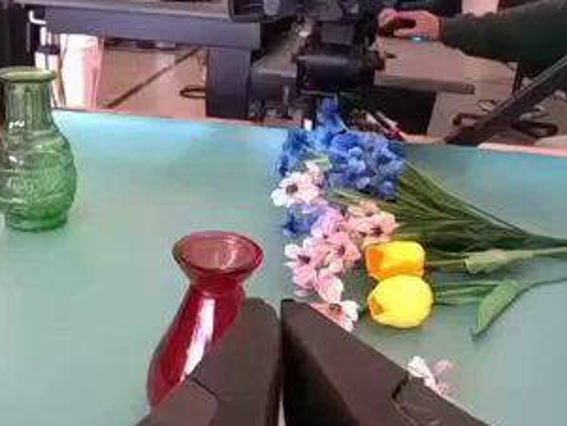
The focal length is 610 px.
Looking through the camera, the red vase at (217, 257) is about 30 cm away.
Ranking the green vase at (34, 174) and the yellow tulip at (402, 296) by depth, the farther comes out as the green vase.
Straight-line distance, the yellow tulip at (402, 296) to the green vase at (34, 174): 31 cm.
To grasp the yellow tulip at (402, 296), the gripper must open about 4 cm.
